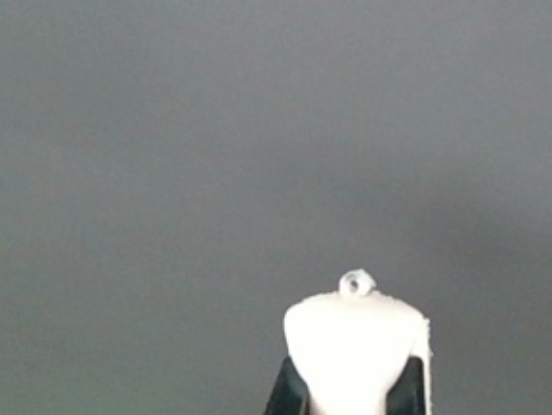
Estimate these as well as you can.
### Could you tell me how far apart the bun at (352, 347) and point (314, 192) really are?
~39.9cm

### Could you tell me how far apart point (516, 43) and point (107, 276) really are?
~35.3cm

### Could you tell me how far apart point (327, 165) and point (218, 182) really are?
~8.1cm

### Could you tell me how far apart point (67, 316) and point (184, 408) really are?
~11.7cm

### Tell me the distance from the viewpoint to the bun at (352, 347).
~14.8cm

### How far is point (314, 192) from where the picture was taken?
~54.5cm

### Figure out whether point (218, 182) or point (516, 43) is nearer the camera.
point (516, 43)

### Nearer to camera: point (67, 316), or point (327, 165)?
point (327, 165)

